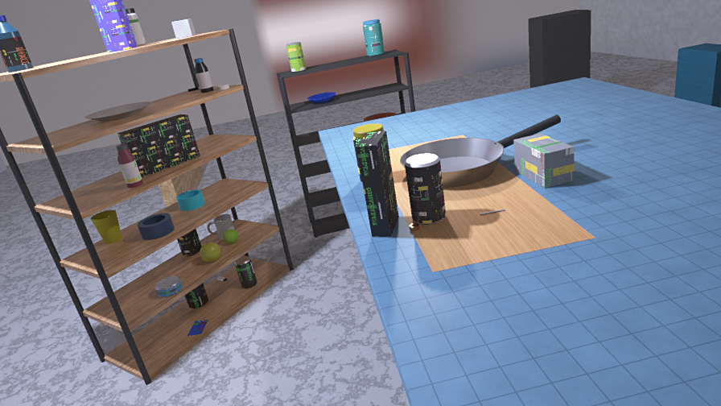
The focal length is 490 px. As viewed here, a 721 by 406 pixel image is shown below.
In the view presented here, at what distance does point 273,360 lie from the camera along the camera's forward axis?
5.307 feet

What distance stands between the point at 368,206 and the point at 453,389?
1.357ft

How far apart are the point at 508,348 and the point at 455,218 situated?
1.221 feet

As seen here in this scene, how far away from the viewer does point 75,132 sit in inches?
58.08

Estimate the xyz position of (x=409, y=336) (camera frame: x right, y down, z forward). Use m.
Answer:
(0.064, 0.175, 0.649)

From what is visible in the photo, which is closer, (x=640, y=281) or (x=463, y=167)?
(x=640, y=281)

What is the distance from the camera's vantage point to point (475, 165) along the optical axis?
1170 millimetres

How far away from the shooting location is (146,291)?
174.4cm

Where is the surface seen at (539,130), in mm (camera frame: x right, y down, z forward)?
(428, -174, 1181)

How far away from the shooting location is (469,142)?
4.057ft

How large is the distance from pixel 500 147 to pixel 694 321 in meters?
0.619

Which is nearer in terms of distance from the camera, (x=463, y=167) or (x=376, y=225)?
(x=376, y=225)

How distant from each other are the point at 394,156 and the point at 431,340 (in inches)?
30.35

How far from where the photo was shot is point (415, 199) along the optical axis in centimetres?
92.1

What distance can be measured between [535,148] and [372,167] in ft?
1.205

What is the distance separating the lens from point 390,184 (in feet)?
3.066

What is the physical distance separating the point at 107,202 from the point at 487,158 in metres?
1.087

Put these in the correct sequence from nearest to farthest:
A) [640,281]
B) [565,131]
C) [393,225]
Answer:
[640,281] → [393,225] → [565,131]

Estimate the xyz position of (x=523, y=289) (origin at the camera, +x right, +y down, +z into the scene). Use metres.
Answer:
(0.231, 0.123, 0.702)

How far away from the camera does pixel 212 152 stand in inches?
70.30

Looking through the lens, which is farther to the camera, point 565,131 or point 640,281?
point 565,131

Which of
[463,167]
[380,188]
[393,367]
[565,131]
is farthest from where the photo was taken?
[393,367]

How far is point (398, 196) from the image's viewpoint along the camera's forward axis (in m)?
1.083
